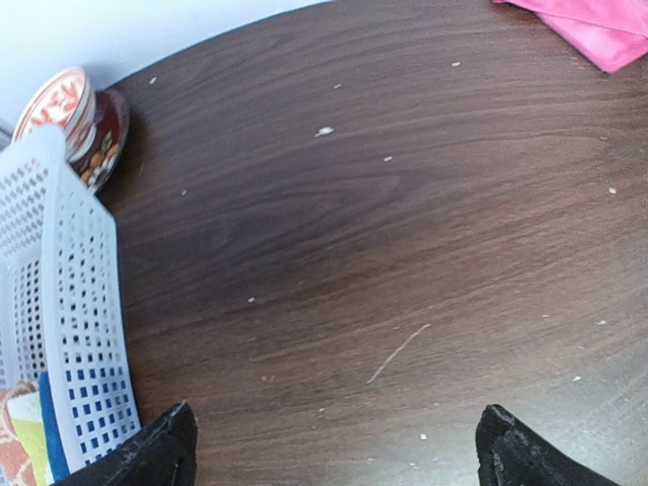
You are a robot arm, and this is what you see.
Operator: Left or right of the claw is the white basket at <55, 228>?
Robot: left
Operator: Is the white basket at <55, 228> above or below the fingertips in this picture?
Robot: above
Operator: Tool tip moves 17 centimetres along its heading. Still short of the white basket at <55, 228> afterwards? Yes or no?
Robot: no
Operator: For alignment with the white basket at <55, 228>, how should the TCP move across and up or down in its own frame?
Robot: 16.8 centimetres left, then 3.5 centimetres up
